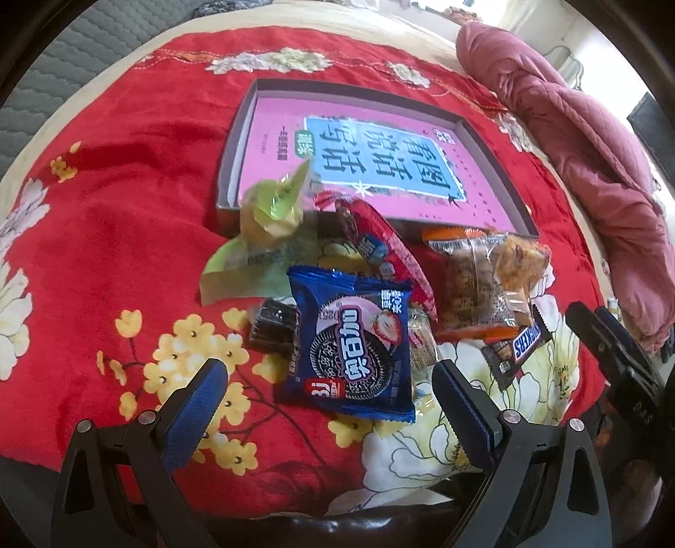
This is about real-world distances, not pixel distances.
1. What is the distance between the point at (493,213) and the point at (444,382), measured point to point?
239 millimetres
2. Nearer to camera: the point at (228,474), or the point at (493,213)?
the point at (228,474)
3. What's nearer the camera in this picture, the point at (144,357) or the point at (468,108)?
the point at (144,357)
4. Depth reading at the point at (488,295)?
159 millimetres
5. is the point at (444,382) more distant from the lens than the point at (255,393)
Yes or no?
no
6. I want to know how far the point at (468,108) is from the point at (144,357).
580 millimetres
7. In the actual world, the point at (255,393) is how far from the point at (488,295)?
162 millimetres
